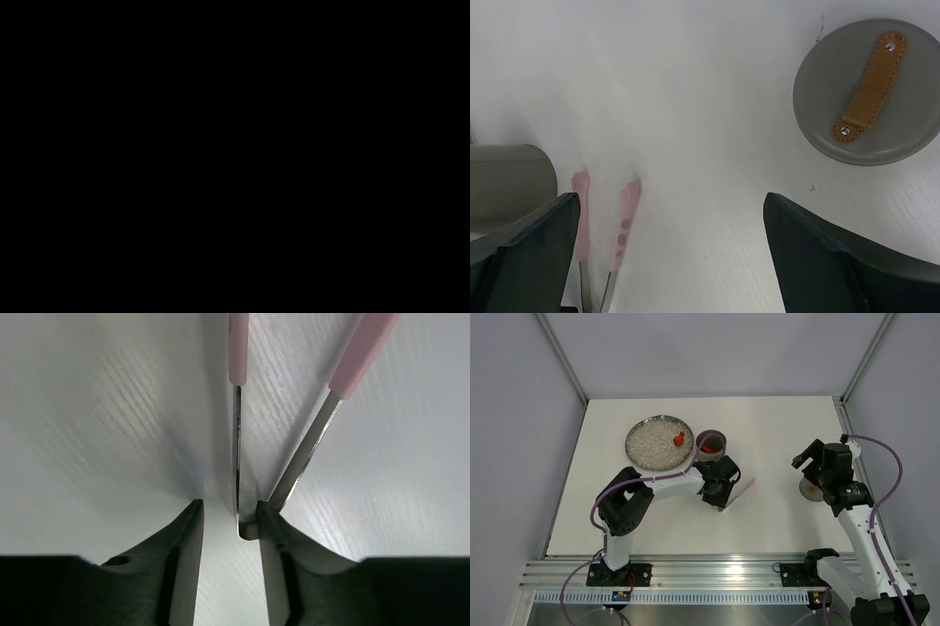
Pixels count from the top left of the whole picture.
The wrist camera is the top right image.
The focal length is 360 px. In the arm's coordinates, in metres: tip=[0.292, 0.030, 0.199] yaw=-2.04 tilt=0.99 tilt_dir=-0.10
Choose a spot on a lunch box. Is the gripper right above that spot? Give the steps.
Lunch box: at (486, 179)
Going straight down, the gripper lands at: (779, 181)
Gap right in the image ~ -0.263 m
Gap up in the image ~ 0.003 m
Image right, in the arm's axes = (cos(yaw), sin(yaw)) = (cos(-2.04), sin(-2.04)) = (-0.452, -0.892)
Image up, in the arm's axes = (-sin(yaw), cos(yaw)) = (0.892, -0.452)
Move = gap right * image right + gap up * image up = -0.263 * (-0.452, -0.892) + 0.003 * (0.892, -0.452) = (0.122, 0.233) m
Goal = tip + move = (0.292, 0.030) + (0.122, 0.233) = (0.414, 0.263) m
Length of the move = sqrt(0.122**2 + 0.233**2) = 0.263 m
Lined up (within 0.02 m)? 0.263 >= 0.02, so no
